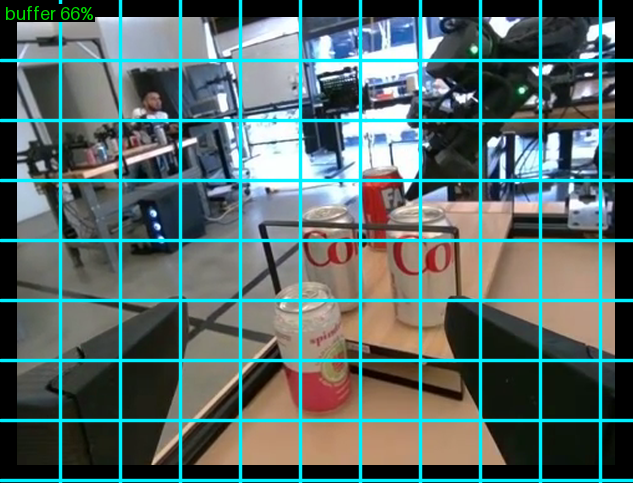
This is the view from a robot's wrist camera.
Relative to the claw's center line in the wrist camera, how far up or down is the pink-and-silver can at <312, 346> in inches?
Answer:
Down: 6.1 inches.
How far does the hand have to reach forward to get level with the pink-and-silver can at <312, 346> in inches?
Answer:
About 8.5 inches.
